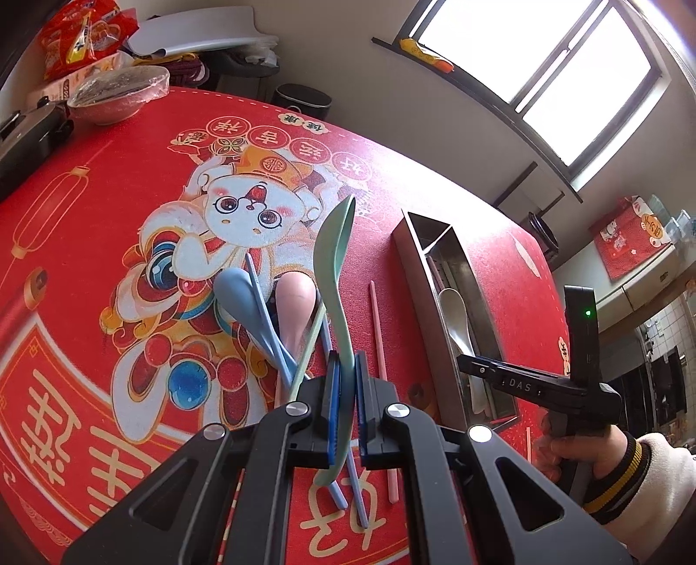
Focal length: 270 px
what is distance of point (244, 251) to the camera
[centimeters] 24.6 centimeters
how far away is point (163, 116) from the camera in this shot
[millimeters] 300 millimeters
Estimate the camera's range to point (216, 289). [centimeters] 20.6 centimeters
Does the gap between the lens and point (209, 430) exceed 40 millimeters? yes
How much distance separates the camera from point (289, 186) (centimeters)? 31.9 centimeters
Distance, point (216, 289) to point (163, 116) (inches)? 14.3 inches
